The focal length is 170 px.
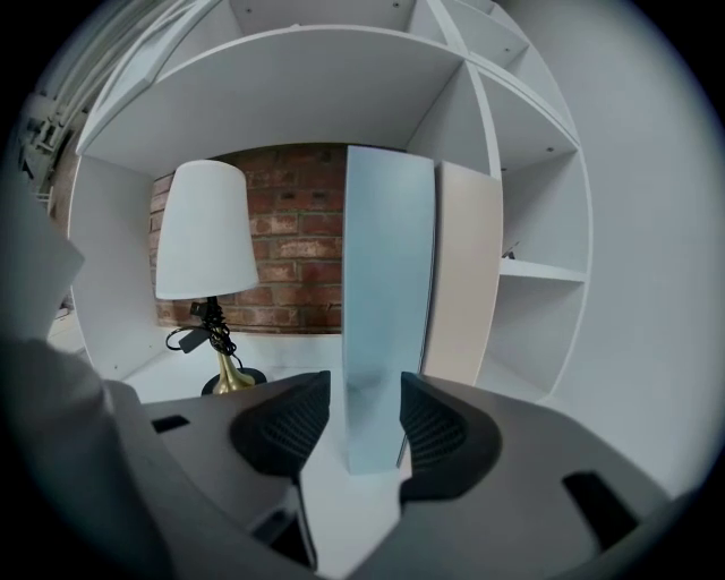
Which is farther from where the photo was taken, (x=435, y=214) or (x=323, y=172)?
(x=323, y=172)

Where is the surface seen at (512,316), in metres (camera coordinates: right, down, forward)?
(0.360, 0.067, 0.340)

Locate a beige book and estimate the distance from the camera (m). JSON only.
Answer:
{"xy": [466, 271], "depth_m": 0.113}

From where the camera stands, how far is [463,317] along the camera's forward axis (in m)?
0.120

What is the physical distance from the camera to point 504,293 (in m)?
0.368

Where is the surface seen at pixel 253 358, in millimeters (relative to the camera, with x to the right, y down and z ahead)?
(-269, 166, 351)

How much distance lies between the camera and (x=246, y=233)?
8.26 inches

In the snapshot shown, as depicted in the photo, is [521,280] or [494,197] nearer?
[494,197]

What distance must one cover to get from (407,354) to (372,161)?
0.129 m

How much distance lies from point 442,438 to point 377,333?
67 mm

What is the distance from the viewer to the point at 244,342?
346mm

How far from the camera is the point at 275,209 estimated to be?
373mm

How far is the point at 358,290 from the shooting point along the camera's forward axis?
0.101 meters

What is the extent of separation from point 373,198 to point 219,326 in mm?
294

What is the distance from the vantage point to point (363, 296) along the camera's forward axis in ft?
0.333

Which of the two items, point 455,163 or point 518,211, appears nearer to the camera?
point 455,163

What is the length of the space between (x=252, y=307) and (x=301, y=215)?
27.5cm

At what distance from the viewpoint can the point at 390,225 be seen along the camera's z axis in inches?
3.84

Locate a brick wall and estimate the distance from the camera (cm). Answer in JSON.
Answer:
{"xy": [289, 227], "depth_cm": 38.7}
